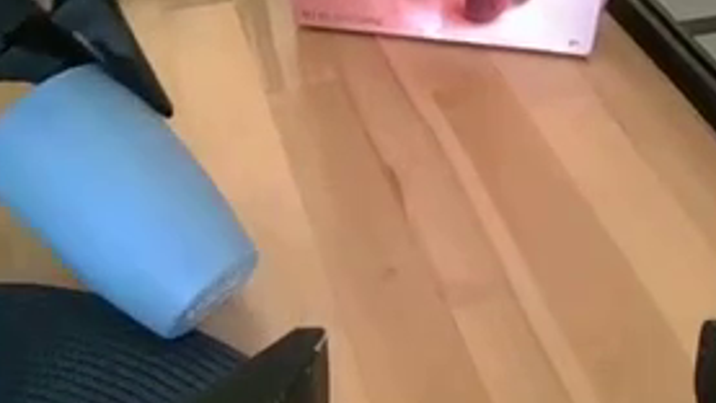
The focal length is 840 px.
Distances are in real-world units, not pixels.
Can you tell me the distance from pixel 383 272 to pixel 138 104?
13.4 cm

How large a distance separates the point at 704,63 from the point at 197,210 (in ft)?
1.06

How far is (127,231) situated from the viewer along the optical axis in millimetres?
341

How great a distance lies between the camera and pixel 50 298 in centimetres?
38.8

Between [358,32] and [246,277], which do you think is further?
[358,32]

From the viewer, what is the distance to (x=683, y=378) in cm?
35.2

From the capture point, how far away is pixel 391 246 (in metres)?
0.41

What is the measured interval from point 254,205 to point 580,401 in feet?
0.62

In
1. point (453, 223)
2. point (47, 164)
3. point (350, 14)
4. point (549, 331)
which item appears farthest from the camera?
point (350, 14)

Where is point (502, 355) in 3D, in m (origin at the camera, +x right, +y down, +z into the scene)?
(0.064, 0.068, 0.363)

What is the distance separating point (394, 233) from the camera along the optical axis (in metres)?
0.42

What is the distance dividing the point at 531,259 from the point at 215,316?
0.15 m

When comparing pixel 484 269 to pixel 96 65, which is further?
pixel 484 269

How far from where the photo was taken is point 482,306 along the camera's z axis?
0.38 meters

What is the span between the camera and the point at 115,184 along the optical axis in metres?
0.34

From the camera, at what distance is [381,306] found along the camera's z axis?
0.39 m

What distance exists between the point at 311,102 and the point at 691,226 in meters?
0.22

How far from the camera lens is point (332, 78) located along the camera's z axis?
1.684 feet

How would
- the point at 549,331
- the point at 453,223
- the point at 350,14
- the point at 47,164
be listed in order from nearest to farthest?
the point at 47,164, the point at 549,331, the point at 453,223, the point at 350,14

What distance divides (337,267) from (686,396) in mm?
168

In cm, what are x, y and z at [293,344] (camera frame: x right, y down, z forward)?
(-0.8, 1.7, 10.1)

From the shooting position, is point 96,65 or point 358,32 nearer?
point 96,65

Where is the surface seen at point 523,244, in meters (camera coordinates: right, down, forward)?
(0.082, 0.021, 0.411)
